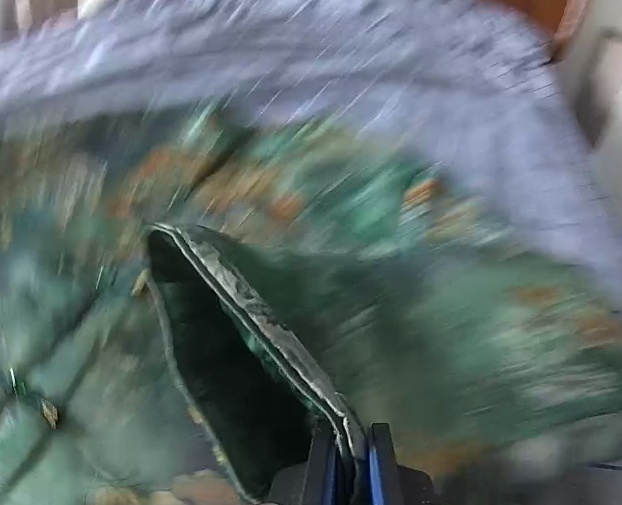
**Now determine: the point at (241,232) or the point at (57,170), which is farther from the camera?**
The point at (57,170).

**Report the depth value at the point at (455,26). (Unit: cm)**
111.6 cm.

**By what amount is the point at (449,1) deeper than the point at (497,230), in cm?**
82.4 cm.

**Estimate how far the point at (449,1) lies from the point at (455,26) in the physical scene. (Unit: cm)**
14.3 cm.

**What's the depth of the point at (455,94) in this frame, in cm?**
73.5 cm.

